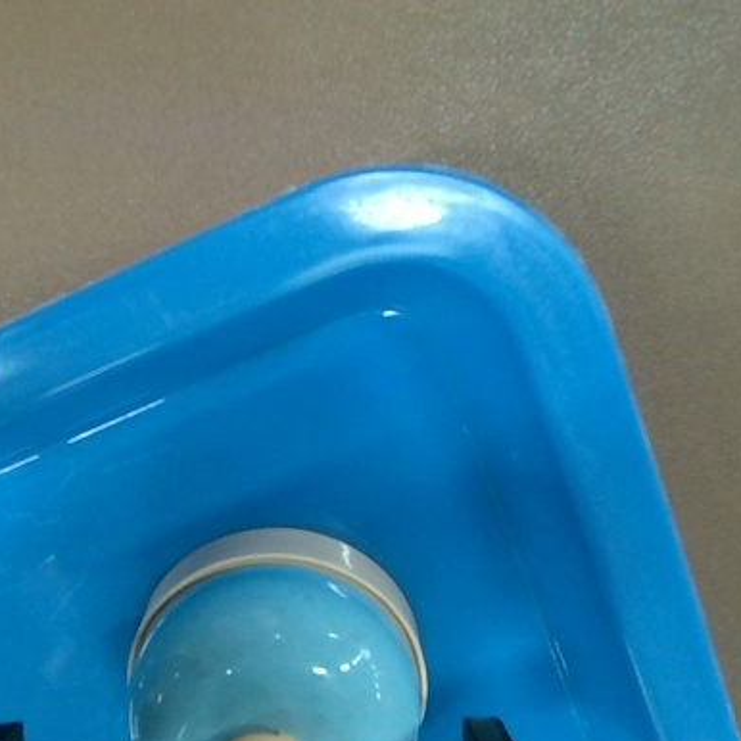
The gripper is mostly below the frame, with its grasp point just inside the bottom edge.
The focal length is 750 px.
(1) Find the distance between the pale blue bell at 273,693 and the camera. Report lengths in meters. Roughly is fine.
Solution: 0.13m.
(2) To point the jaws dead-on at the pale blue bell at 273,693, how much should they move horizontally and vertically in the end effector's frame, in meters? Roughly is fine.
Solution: Right by 0.01m / up by 0.02m.
